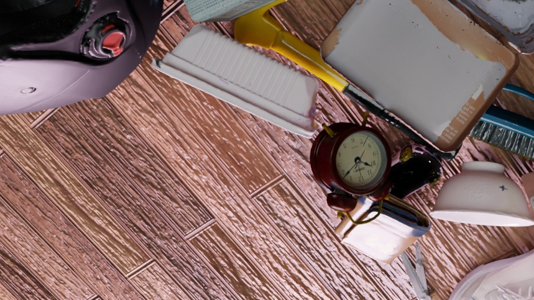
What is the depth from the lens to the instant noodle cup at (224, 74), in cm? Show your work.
Opposite edges: (154, 58), (314, 132)
Actual span parallel to the image plane ≈ 18.6 cm
Apparent span = √((314 - 154)² + (132 - 58)²) = 176 px
Focal length ≈ 570 px
Depth = focal length × actual span / apparent span = 570 × 18.6 / 176 = 60.2 cm
